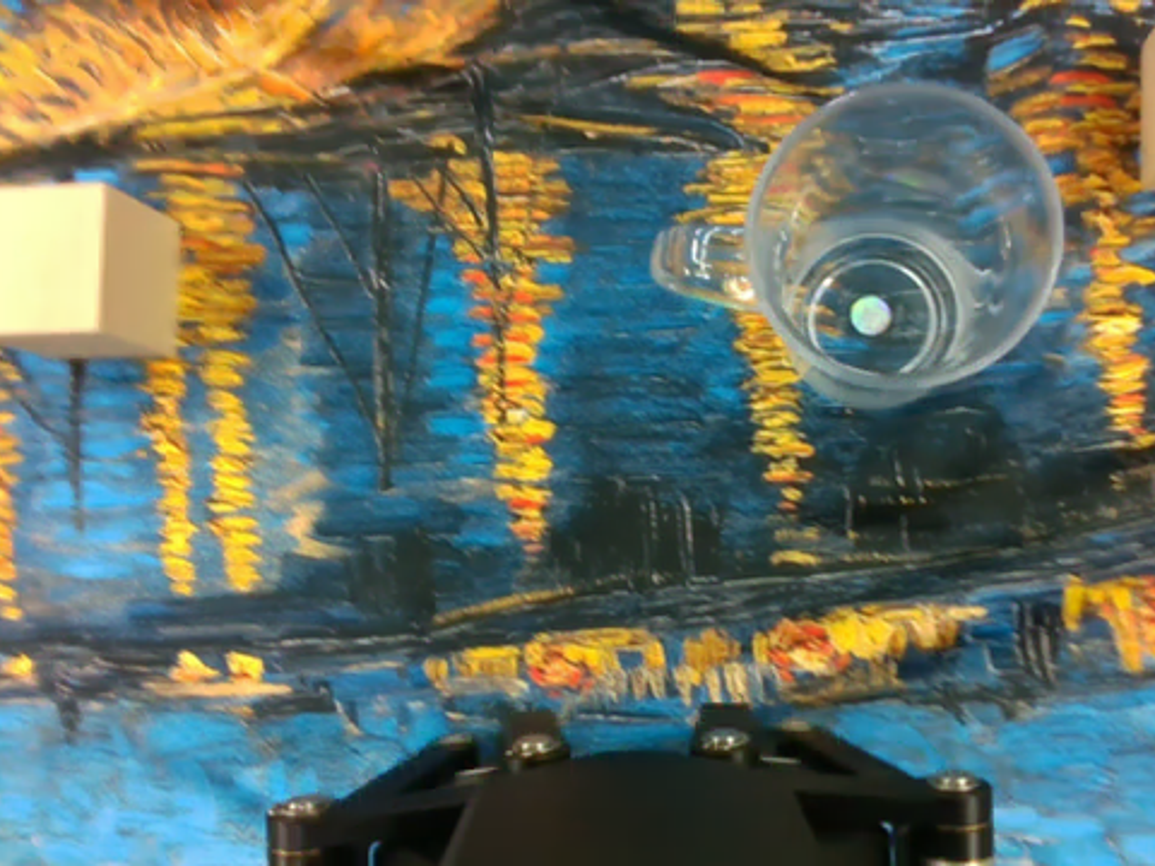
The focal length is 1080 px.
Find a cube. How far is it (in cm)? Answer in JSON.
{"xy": [73, 265], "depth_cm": 43.9}
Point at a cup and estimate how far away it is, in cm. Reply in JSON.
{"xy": [901, 236], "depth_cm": 44.4}
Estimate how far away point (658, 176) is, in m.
0.466
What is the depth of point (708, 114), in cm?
46.3
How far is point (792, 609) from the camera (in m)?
0.444
